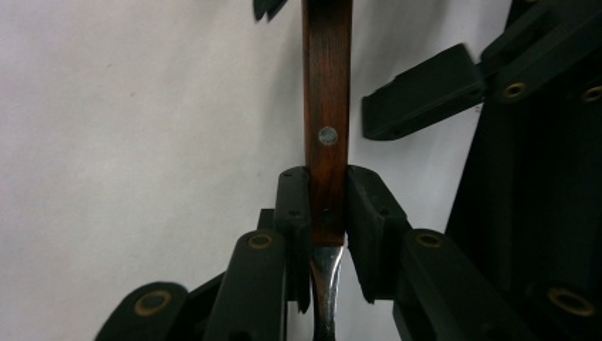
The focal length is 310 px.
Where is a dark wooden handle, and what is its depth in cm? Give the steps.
Pixel: (323, 80)
Edges: (305, 122), (348, 122)
Size in pixels = 348 - 305 = 43 px
Real size ≈ 1.2 cm
Distance = focal length × real size / size in pixels = 310 × 1.2 / 43 = 8.7 cm
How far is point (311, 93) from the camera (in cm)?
8.3
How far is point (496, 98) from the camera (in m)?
0.095
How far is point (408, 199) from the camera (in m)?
0.137
